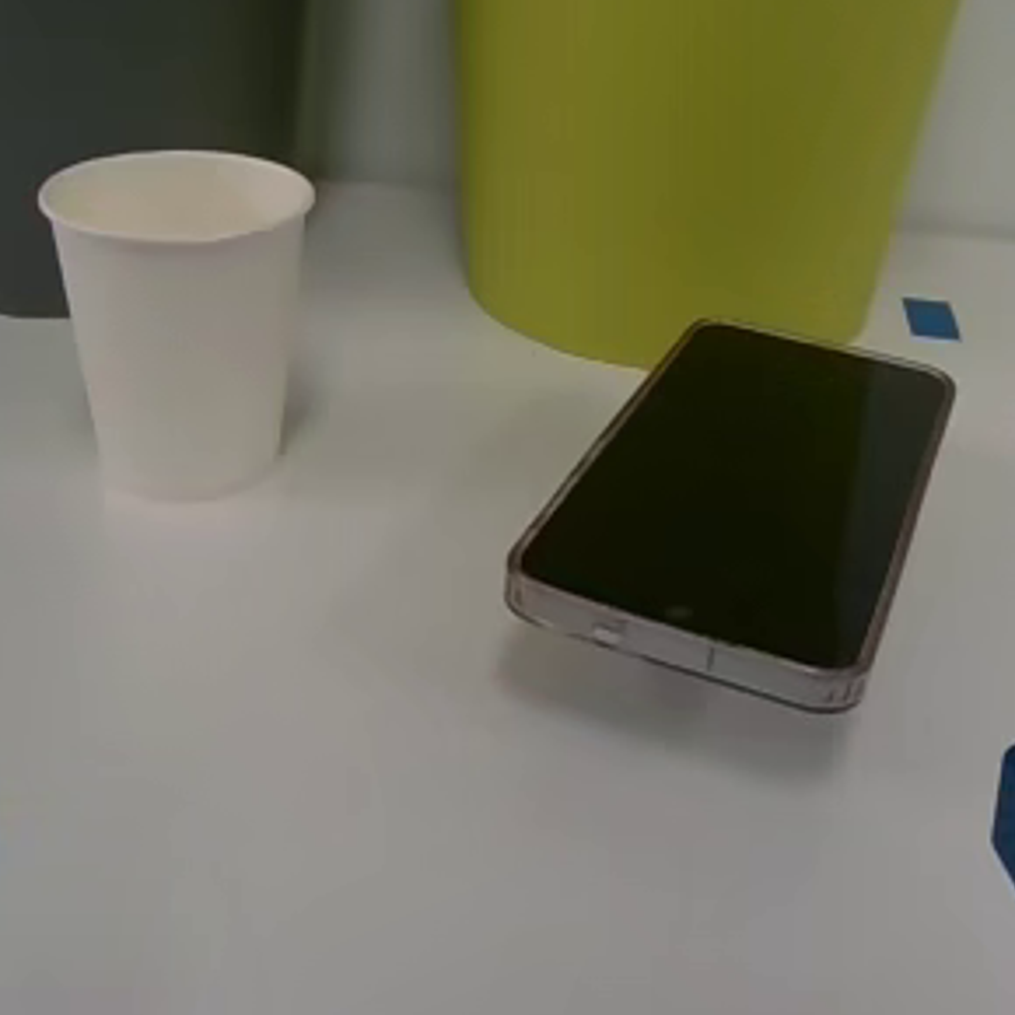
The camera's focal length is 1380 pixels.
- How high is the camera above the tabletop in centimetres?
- 20.9 cm
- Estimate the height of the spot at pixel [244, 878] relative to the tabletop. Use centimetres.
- 0.0 cm
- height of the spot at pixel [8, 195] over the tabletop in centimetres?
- 4.8 cm
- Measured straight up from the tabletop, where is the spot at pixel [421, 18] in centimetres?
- 8.0 cm
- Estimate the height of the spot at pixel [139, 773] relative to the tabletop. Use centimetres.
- 0.0 cm
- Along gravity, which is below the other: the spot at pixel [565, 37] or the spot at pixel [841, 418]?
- The spot at pixel [841, 418]
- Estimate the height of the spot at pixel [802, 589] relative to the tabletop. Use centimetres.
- 3.9 cm
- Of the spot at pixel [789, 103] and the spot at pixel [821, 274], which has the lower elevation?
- The spot at pixel [821, 274]
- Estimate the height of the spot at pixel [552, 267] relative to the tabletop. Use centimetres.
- 3.0 cm
